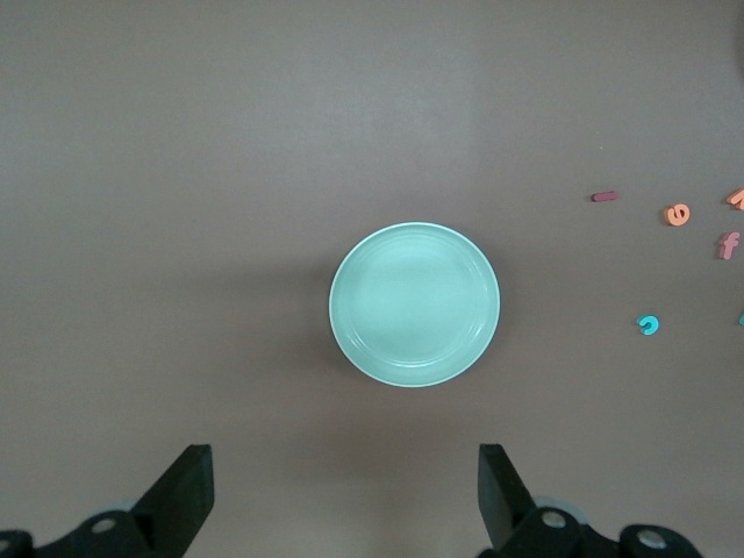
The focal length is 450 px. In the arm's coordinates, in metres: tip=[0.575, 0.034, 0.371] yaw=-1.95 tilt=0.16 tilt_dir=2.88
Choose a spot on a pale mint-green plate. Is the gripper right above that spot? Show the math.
Pale mint-green plate: at (414, 305)
Going straight down, the gripper lands at: (360, 260)
Gap right in the picture: about 0.063 m
Gap up in the picture: about -0.056 m
Picture right, in the arm's axes = (cos(yaw), sin(yaw)) = (cos(-1.95), sin(-1.95)) = (-0.370, -0.929)
Picture up, in the arm's axes = (-sin(yaw), cos(yaw)) = (0.929, -0.370)
Move = gap right * picture right + gap up * picture up = 0.063 * (-0.370, -0.929) + (-0.056) * (0.929, -0.370) = (-0.075, -0.038) m
Goal = tip + move = (0.575, 0.034) + (-0.075, -0.038) = (0.500, -0.004) m
Length of the move = sqrt((-0.075)^2 + (-0.038)^2) = 0.084 m
Lined up (within 0.02 m)? 0.084 >= 0.02, so no
